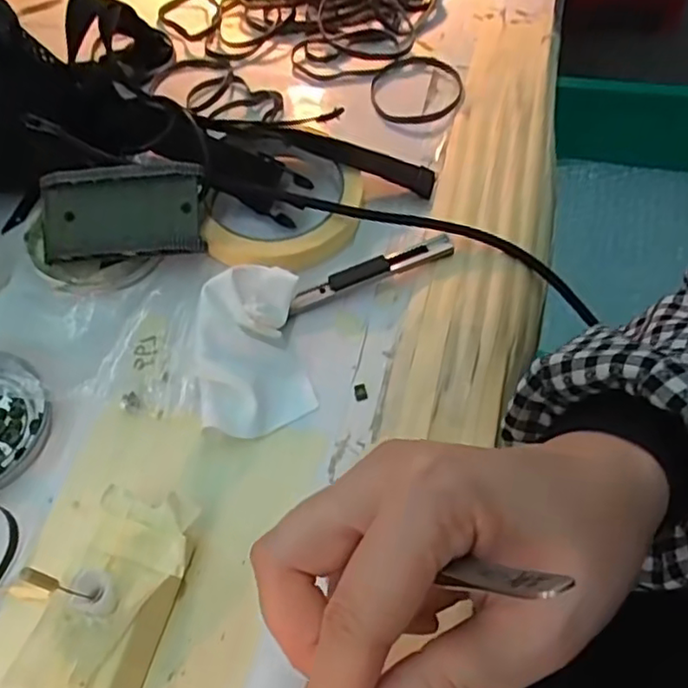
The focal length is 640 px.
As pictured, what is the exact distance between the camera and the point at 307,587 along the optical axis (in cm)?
16.9

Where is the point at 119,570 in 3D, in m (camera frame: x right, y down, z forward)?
(-0.085, 0.086, 0.233)

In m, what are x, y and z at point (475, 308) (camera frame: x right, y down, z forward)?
(0.067, -0.017, 0.336)

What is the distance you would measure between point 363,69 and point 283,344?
0.762 feet

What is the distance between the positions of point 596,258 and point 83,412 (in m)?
0.541

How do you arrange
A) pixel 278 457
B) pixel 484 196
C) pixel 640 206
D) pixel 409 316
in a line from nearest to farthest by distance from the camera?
pixel 278 457
pixel 409 316
pixel 484 196
pixel 640 206

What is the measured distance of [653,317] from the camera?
30.1 centimetres

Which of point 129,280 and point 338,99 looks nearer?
point 129,280

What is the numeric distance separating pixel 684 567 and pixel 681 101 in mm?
616

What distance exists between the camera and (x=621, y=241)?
67.8 centimetres

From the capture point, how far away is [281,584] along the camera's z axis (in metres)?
0.168

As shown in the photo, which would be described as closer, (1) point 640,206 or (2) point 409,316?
(2) point 409,316

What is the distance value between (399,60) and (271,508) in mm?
327

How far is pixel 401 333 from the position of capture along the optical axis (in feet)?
1.090

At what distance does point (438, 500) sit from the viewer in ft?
0.528

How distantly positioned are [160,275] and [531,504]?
248 millimetres

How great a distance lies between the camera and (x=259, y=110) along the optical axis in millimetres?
443

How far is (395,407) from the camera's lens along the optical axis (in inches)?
12.12

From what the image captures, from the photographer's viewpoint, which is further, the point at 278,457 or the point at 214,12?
the point at 214,12

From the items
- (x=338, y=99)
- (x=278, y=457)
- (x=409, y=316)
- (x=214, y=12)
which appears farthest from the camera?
(x=214, y=12)

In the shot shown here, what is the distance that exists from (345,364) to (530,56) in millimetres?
274

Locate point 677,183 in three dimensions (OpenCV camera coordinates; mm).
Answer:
(358, -168, 729)

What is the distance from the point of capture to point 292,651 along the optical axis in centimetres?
16.5
